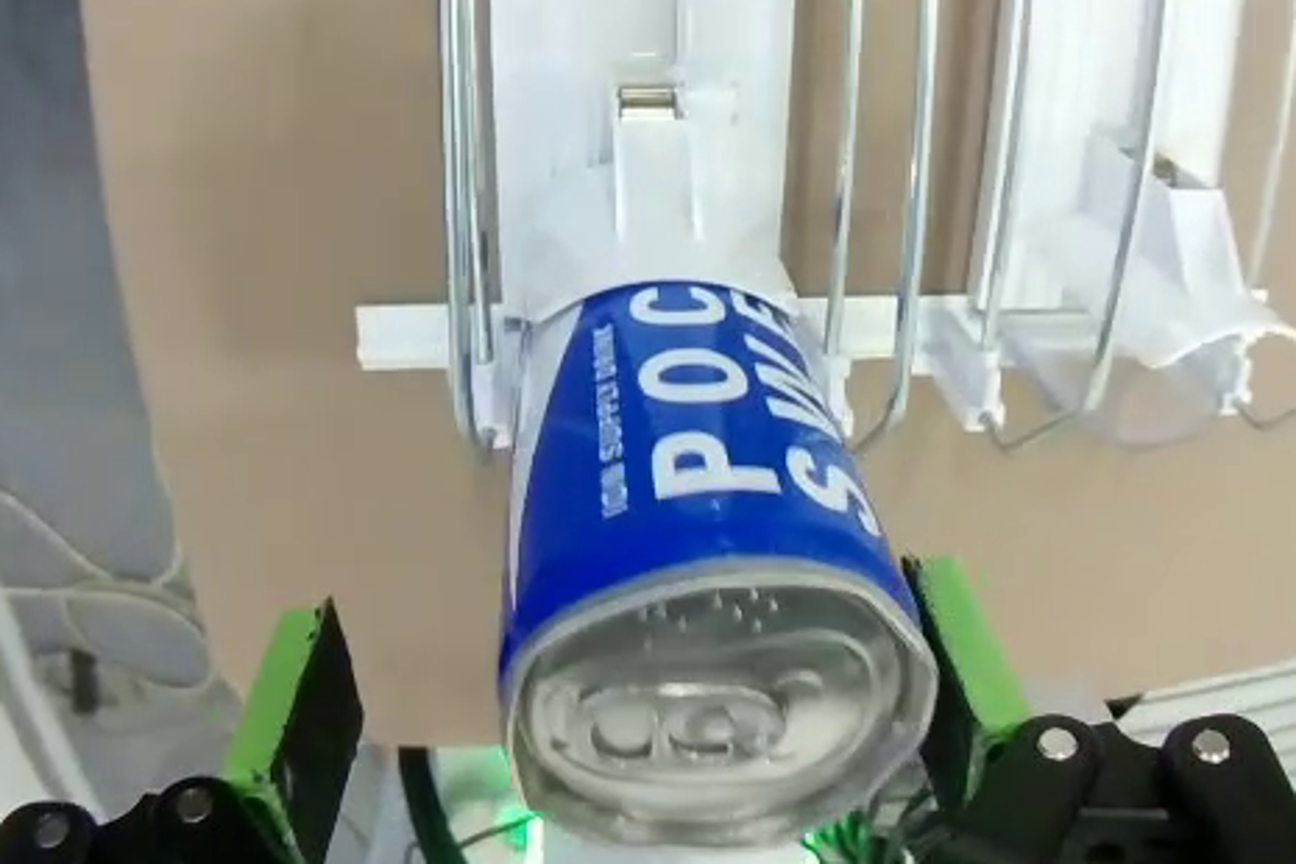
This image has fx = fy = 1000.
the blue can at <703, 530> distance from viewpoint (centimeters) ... 11
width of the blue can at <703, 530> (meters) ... 0.05
